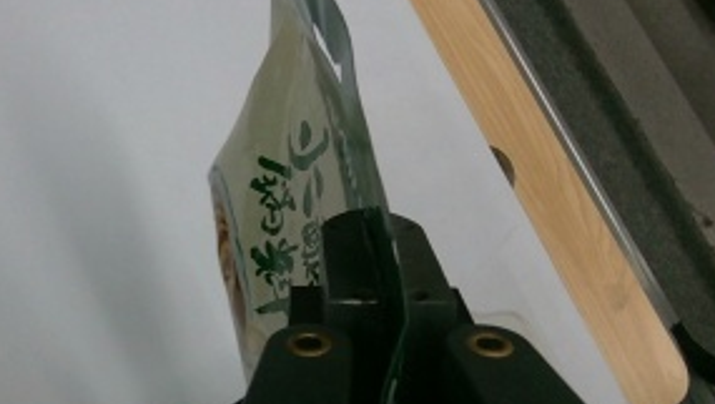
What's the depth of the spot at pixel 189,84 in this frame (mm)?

385

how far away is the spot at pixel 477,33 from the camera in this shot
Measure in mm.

515

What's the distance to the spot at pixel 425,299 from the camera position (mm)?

82

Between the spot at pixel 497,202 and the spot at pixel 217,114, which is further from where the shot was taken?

spot at pixel 497,202

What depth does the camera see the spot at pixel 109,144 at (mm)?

353

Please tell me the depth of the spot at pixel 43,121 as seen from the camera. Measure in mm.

342

